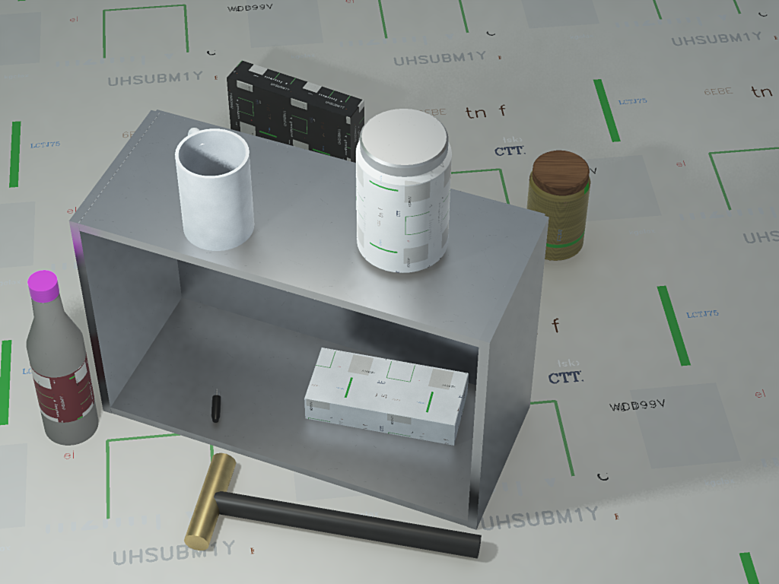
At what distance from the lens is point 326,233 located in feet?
5.636

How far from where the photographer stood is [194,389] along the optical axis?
1953 mm

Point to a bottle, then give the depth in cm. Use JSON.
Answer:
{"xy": [59, 366], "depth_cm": 181.5}

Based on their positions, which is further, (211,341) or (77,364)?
(211,341)

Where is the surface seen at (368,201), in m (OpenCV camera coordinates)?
(-0.020, -0.084, 1.625)

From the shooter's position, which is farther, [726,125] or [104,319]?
[726,125]

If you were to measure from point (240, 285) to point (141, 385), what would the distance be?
0.528ft

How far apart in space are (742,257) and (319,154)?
23.74 inches

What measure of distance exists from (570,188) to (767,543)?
0.470 m

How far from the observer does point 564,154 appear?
205.6 cm

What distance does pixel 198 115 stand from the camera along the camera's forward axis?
2289 millimetres

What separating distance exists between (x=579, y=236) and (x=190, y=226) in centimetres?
57.9

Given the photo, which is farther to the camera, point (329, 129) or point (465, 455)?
point (329, 129)

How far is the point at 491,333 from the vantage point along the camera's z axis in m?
1.627

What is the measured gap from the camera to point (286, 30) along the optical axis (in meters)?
2.415

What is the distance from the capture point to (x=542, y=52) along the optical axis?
7.820 ft

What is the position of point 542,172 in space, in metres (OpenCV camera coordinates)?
(0.179, -0.139, 2.034)

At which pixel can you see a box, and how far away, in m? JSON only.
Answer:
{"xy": [386, 396], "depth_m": 1.900}

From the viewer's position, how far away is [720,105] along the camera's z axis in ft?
7.578
